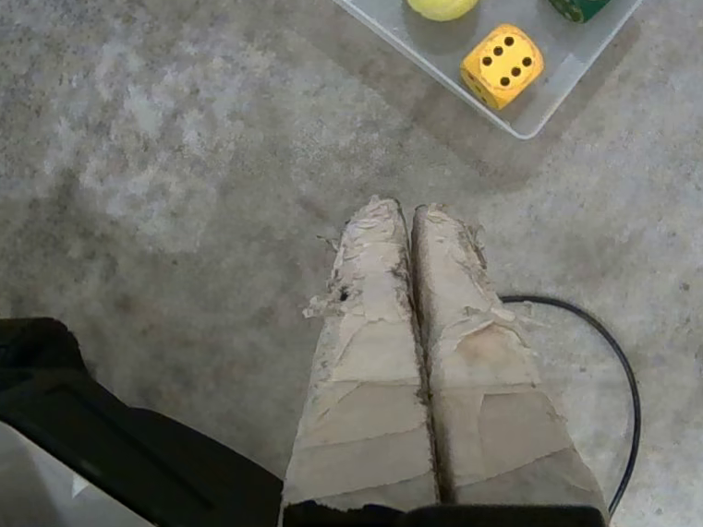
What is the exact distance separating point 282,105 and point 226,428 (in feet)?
1.003

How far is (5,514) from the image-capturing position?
32.3cm

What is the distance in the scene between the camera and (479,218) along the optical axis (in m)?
0.526

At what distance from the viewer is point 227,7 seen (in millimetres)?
516

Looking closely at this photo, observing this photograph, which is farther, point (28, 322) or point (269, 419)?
point (269, 419)

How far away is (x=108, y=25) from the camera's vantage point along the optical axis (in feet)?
1.723

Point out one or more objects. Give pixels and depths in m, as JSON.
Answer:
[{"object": "yellow die", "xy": [502, 65], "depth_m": 0.457}]

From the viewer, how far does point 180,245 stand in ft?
1.800

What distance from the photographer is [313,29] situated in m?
0.514

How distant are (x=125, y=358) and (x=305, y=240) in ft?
0.682

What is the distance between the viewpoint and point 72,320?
1.858 feet

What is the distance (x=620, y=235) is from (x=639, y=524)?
0.275 metres

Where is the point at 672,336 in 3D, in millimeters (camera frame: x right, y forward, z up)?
(287, 530, -65)

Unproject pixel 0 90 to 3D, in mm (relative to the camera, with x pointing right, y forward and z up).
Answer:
(-320, 540, 158)

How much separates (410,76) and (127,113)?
25.6 centimetres

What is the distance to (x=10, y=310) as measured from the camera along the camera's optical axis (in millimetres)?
570
